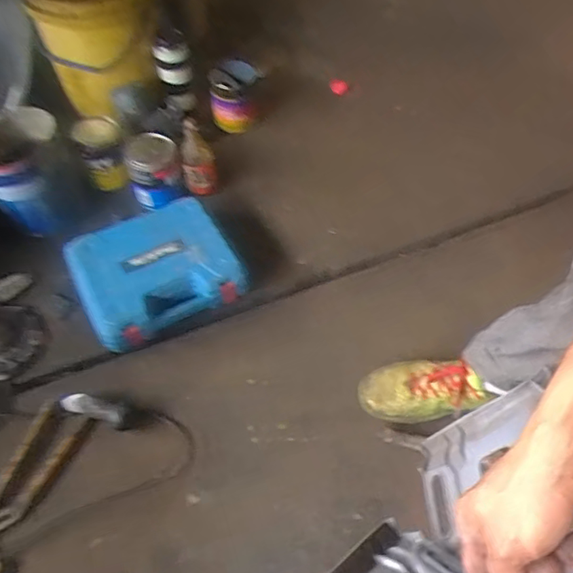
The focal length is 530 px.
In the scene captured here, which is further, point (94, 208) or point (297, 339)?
point (94, 208)

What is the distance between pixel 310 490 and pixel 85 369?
0.432 m

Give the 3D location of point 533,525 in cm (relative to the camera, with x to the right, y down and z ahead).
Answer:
(14.7, 14.2, 31.6)

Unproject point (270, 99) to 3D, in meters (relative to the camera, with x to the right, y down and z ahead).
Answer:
(-0.038, -0.449, 1.276)

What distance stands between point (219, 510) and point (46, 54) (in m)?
1.006

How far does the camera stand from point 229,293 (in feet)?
3.152

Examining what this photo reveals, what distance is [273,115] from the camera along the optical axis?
1288 mm

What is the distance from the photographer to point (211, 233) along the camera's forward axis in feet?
3.331

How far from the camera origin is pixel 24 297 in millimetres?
985

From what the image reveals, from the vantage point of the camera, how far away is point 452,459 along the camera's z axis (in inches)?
19.84

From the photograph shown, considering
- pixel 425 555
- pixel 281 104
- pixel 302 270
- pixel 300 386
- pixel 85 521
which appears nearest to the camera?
pixel 425 555

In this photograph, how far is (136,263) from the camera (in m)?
0.951

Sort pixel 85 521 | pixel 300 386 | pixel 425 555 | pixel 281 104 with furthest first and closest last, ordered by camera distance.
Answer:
1. pixel 281 104
2. pixel 300 386
3. pixel 85 521
4. pixel 425 555

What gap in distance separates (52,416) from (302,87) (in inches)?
39.31

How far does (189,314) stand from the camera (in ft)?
3.068

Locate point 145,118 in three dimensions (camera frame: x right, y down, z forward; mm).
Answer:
(-299, -357, 1129)

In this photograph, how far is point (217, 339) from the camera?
949 millimetres

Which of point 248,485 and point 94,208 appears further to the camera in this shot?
point 94,208

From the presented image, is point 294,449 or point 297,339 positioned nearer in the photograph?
point 294,449

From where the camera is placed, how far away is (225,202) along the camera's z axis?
113.3 cm

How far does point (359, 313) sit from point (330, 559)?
0.422 m

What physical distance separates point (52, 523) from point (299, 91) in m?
1.108

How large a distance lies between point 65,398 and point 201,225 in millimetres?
390
